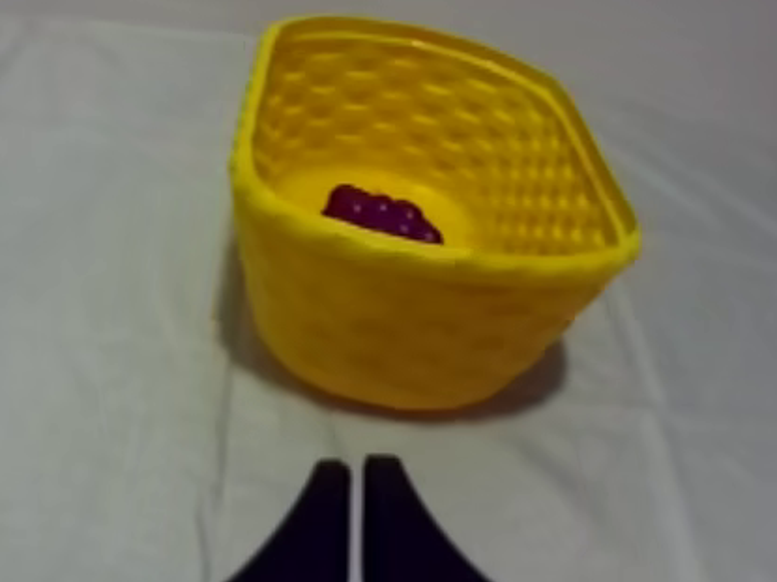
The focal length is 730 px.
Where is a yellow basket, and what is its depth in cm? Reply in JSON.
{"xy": [394, 111], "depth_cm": 44.7}
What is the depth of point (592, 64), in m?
0.649
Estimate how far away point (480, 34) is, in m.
0.629
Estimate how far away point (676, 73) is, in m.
0.655
